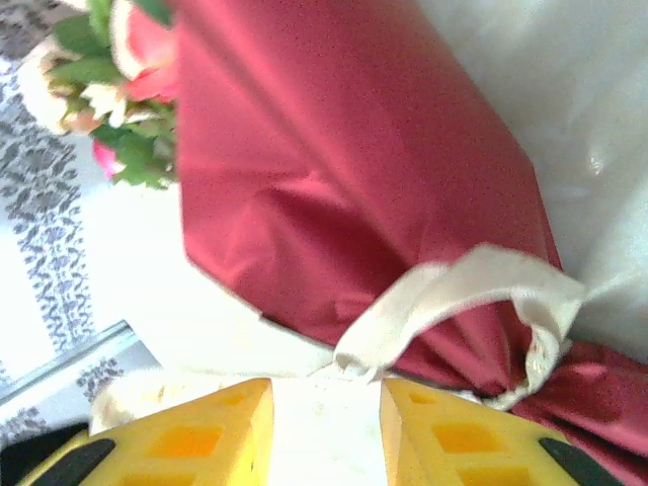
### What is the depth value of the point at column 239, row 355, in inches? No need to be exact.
The camera is 18 inches from the point at column 239, row 355.

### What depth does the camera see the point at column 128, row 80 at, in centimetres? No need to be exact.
It's roughly 25 centimetres from the lens.

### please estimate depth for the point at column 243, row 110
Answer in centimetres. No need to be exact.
About 14 centimetres.

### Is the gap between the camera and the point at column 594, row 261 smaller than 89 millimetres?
Nope.

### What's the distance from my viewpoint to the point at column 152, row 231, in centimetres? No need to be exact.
Estimated at 45 centimetres.

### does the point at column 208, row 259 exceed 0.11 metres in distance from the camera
Yep.

